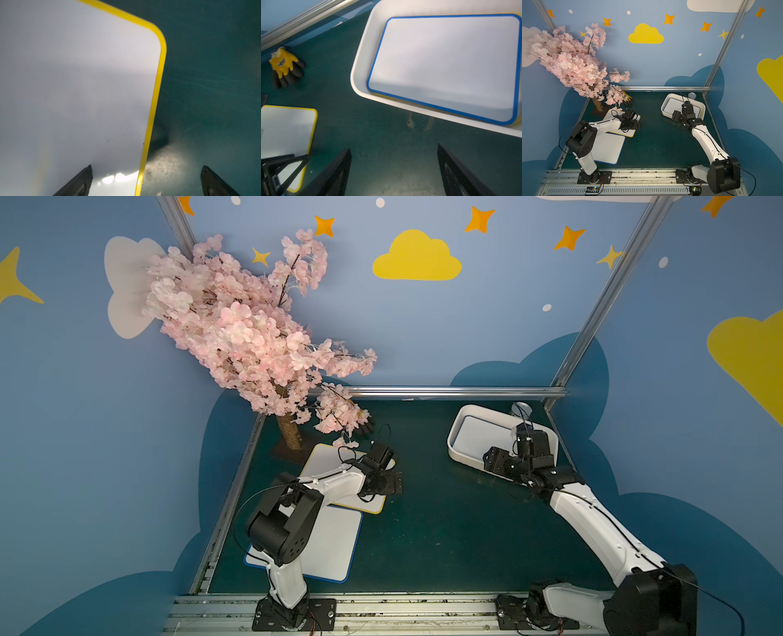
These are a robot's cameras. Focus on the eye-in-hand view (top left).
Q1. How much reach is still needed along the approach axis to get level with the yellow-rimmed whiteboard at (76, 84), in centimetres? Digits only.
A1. 2.6

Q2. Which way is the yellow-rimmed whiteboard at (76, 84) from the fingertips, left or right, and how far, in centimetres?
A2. left 5.9

